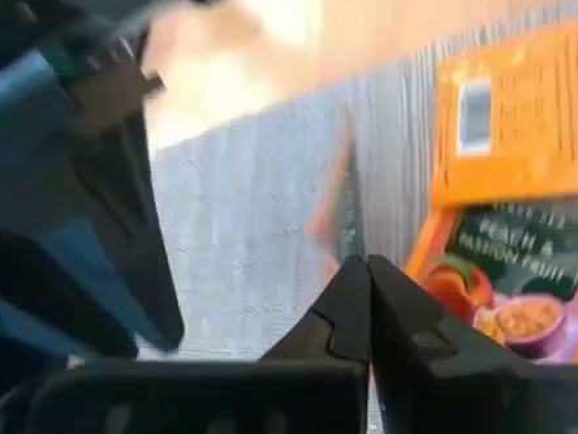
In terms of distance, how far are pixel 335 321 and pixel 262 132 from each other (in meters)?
0.173

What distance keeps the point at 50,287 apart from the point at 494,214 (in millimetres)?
131

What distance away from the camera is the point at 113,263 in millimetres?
118

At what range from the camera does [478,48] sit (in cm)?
15.6

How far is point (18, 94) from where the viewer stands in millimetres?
90

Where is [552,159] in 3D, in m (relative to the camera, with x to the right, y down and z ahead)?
(0.082, -0.018, 0.124)

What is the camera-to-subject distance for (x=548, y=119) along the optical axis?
12.8cm

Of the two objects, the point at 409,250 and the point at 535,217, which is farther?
the point at 409,250

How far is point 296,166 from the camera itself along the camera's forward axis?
0.207 meters

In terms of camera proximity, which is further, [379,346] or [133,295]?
[133,295]

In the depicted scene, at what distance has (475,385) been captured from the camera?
1.70 inches

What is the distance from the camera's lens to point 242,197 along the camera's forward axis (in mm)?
227

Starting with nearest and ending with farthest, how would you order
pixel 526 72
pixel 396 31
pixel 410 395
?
pixel 410 395, pixel 526 72, pixel 396 31

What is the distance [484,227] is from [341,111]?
9.0 centimetres

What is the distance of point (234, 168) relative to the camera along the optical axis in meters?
0.238

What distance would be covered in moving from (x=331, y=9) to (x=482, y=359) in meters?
0.209

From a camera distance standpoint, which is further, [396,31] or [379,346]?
[396,31]

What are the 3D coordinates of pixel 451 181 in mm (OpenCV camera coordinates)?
(58, -12, 145)

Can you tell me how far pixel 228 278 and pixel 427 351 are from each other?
16.5cm

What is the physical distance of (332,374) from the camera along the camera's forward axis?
0.035m

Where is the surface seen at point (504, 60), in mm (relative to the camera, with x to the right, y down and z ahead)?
(77, -56, 145)

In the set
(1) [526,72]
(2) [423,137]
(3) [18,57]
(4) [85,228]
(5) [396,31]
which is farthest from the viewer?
(5) [396,31]

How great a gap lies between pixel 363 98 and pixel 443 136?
5.0 centimetres
